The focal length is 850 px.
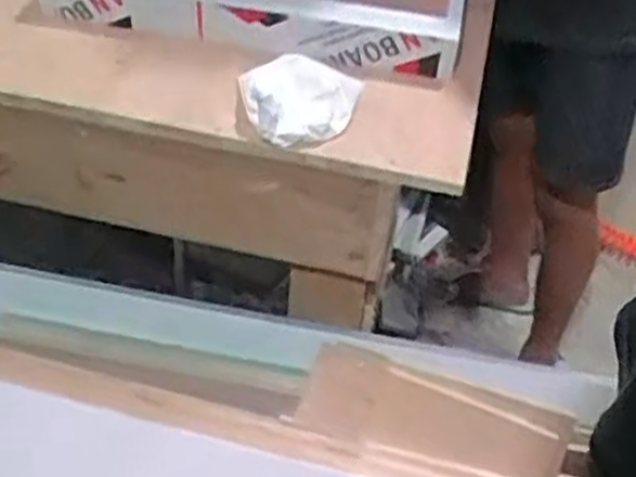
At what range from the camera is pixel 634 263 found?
2.030 m

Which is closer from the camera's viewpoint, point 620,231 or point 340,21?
point 340,21

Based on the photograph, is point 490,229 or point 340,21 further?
point 490,229

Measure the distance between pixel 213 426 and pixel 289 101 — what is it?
18.15 inches

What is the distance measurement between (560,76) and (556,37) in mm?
67

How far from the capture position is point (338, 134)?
95.3 centimetres

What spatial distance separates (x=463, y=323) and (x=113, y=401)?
788 mm

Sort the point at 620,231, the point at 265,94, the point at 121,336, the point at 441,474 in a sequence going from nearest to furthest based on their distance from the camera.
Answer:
the point at 265,94
the point at 441,474
the point at 121,336
the point at 620,231

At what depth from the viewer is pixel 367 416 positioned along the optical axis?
1.078 m

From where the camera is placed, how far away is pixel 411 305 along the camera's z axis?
1678 mm

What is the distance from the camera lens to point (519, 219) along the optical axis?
5.357ft

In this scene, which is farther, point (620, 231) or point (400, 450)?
point (620, 231)

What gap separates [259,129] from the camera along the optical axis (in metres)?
0.914

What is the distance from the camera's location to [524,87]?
1.212 metres

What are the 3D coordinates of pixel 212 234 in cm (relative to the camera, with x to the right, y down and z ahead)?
(-12.8, -0.5, 103.9)

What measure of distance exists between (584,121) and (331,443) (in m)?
0.595

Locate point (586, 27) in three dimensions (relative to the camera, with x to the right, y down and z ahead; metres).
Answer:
(0.358, -0.281, 1.144)

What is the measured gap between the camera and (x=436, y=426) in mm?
1087

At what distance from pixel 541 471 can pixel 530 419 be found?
0.065 metres

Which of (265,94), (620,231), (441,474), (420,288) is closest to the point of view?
(265,94)

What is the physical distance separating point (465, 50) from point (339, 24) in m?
0.152

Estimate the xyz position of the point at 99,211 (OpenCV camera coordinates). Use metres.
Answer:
(-0.285, -0.035, 1.105)

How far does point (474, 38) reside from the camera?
103.6cm
